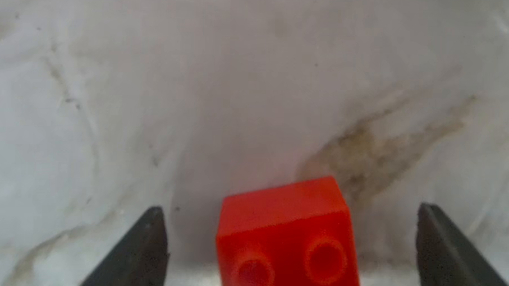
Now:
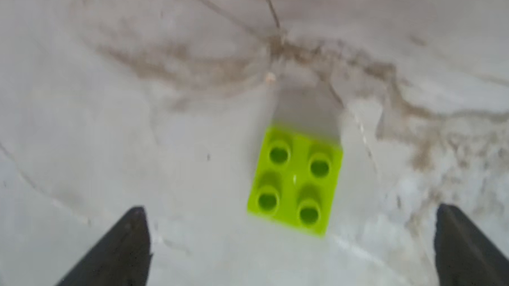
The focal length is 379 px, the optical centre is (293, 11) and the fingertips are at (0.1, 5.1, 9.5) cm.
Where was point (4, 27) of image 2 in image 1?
out of view
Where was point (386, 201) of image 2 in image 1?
out of view
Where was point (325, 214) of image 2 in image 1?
out of view
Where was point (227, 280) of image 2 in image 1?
[334, 29]
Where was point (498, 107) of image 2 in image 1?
out of view
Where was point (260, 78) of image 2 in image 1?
out of view
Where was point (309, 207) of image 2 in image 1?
out of view
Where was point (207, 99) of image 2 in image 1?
out of view
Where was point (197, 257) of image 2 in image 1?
out of view
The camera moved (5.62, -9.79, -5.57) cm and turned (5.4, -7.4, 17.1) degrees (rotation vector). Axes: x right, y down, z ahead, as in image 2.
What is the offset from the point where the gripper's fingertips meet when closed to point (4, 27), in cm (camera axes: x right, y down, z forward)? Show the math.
In image 1: out of view, so can't triangulate
Depth by eye ≈ 18.2 cm
Right of the camera = (x - centre x) * depth / focal length = (4 - 293) * 18.2 / 379 = -13.9 cm
Down from the camera = (y - centre y) * depth / focal length = (27 - 11) * 18.2 / 379 = 0.8 cm
Offset = (right, down, depth) - fingertips = (-13.9, 0.8, 18.2) - (0.1, 5.1, 9.5) = (-14.0, -4.3, 8.7) cm
Between the fingers? no
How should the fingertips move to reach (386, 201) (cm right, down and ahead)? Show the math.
In image 1: out of view, so can't triangulate
Depth by eye ≈ 16.1 cm
Right of the camera ≈ 4.0 cm
Down from the camera ≈ 7.5 cm
Offset = (right, down, depth) - fingertips = (4.0, 7.5, 16.1) - (0.1, 5.1, 9.5) = (3.9, 2.4, 6.6) cm
Between the fingers? no
